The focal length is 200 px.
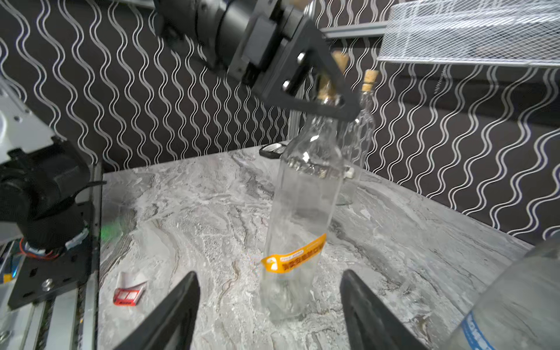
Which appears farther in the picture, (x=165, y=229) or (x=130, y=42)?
(x=130, y=42)

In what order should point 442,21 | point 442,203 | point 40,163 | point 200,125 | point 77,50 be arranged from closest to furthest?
point 40,163
point 442,21
point 77,50
point 442,203
point 200,125

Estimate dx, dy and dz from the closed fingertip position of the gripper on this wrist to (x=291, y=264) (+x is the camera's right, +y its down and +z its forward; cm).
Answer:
(2.1, 4.1, 11.0)

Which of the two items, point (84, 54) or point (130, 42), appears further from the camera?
point (130, 42)

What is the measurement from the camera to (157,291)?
0.266m

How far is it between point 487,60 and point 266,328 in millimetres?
548

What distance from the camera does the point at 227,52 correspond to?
0.169m

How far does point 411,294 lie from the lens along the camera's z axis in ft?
0.964

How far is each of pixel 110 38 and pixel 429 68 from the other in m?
0.821

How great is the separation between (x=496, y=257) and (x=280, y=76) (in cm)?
52.7

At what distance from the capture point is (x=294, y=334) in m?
0.236

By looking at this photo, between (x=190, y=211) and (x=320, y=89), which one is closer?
(x=320, y=89)

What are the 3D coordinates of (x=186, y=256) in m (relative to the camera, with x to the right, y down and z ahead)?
(-0.138, 0.128, 0.318)

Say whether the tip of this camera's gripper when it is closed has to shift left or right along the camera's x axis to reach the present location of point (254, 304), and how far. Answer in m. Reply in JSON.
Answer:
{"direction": "left", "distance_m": 0.023}

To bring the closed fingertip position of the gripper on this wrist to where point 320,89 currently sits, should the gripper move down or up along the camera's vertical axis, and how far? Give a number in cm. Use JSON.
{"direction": "up", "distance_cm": 11.7}

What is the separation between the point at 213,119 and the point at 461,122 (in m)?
0.724

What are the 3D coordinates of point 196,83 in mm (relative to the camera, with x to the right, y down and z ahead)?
(-240, -261, 628)

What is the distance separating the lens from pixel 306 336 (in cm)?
23.5

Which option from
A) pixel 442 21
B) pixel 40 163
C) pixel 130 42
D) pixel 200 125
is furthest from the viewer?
pixel 200 125

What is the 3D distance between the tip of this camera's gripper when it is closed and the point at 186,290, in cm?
3.9

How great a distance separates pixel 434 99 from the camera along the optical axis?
53.1 cm

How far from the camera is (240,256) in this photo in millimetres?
325

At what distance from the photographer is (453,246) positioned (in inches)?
15.26

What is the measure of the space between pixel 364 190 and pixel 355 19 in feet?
1.747

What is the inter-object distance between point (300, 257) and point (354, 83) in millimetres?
675

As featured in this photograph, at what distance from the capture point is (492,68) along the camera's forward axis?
1.453ft

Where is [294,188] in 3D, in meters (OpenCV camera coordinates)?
(0.021, 0.015, 0.184)
